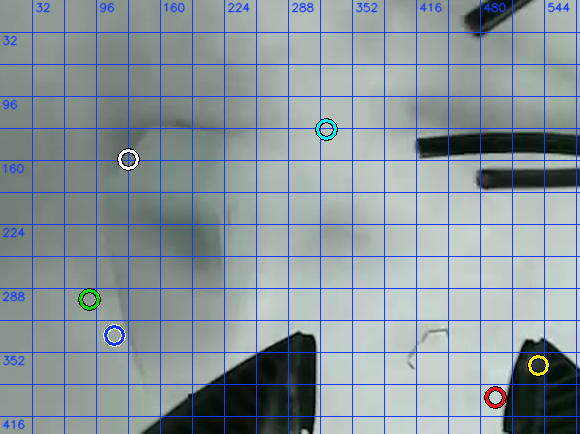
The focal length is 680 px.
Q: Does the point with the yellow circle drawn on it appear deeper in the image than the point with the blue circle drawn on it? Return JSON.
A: {"value": false}
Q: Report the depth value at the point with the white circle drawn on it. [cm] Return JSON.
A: {"value_cm": 15.4}
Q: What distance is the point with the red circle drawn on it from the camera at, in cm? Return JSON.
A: {"value_cm": 17.7}
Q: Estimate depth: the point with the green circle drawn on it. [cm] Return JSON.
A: {"value_cm": 17.9}
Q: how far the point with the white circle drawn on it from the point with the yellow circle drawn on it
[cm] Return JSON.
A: {"value_cm": 9.6}
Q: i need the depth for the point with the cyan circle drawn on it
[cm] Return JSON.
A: {"value_cm": 14.4}
